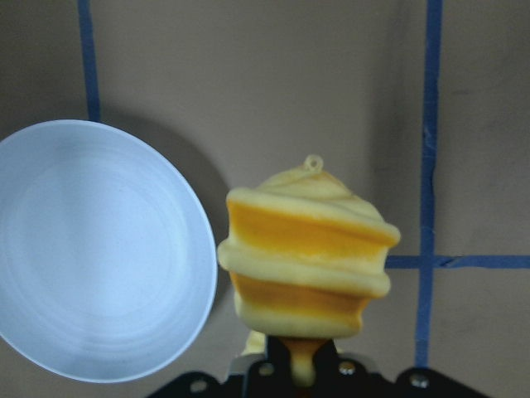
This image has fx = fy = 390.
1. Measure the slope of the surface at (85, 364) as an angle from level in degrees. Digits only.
54
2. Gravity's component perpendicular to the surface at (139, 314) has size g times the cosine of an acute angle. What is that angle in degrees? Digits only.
1
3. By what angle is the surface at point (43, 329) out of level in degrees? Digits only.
42
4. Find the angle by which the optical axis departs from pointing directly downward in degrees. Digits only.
12
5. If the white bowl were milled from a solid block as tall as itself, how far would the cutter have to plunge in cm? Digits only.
2.6
